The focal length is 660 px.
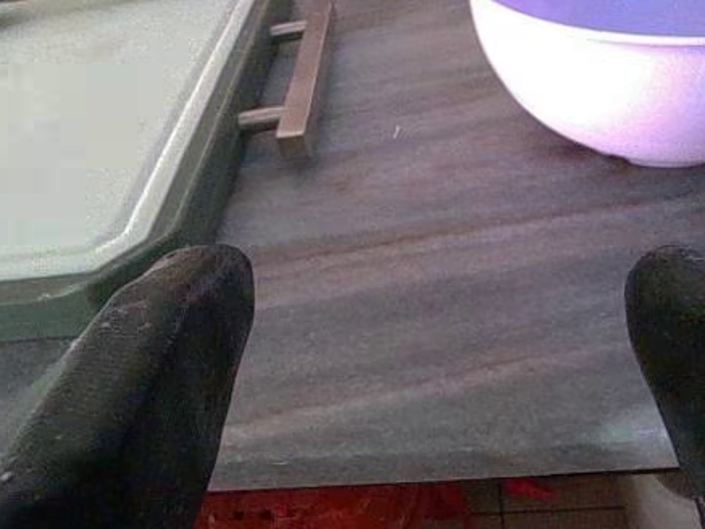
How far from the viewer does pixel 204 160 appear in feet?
0.745

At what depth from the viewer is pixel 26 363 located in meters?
0.193

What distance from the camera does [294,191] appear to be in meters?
0.235

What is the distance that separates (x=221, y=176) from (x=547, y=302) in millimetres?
124

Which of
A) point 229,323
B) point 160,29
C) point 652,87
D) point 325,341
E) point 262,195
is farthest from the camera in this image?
point 160,29

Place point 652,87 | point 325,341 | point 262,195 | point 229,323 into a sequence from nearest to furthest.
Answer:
point 229,323 → point 652,87 → point 325,341 → point 262,195

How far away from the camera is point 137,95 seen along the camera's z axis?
0.273m

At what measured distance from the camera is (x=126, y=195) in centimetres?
21.5

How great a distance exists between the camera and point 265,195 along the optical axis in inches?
9.29

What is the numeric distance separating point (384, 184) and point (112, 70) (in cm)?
15.5

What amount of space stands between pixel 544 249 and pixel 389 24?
7.51 inches

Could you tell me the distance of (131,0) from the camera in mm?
375

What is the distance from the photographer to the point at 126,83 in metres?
0.286

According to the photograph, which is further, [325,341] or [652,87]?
[325,341]

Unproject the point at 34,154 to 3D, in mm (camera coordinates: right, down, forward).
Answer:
(-119, -42, 251)

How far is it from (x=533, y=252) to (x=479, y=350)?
1.55 inches

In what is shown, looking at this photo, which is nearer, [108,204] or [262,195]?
[108,204]

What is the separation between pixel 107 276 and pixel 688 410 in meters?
0.153

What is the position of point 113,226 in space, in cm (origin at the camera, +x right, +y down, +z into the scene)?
(-7.2, -1.1, 20.3)

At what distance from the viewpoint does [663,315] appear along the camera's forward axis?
84mm

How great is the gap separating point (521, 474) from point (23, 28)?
0.361 metres

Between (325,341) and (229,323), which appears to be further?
(325,341)

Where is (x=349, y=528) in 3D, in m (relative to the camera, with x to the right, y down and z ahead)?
(-0.001, 0.165, 0.409)
